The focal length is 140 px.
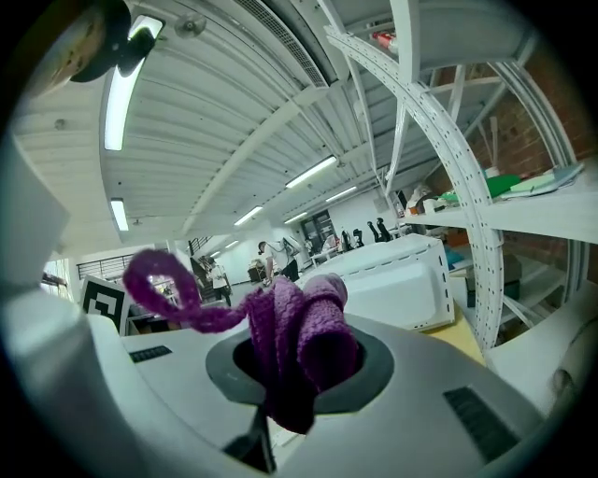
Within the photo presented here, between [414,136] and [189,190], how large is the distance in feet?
11.481

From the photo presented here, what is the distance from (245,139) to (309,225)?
12.873 ft

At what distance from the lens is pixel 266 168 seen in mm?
2783

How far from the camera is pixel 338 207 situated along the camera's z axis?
17.094 ft

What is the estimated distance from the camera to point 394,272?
0.299 metres

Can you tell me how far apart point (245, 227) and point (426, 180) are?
5014 millimetres

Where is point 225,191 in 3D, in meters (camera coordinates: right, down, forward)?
(-1.798, -1.134, 2.982)

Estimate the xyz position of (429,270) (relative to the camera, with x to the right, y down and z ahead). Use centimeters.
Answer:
(29.6, 7.1, 25.7)

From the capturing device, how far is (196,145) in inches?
59.18

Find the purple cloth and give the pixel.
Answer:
[302, 341]

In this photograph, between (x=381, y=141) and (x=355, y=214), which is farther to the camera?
(x=355, y=214)

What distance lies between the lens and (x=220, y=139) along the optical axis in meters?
1.625

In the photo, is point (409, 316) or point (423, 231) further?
point (423, 231)

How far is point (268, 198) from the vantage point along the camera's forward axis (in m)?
4.238

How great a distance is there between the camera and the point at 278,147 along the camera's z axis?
228.4 cm

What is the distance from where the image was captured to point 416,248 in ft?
0.933

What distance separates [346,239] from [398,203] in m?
2.279

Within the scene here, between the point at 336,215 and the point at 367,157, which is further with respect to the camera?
the point at 336,215
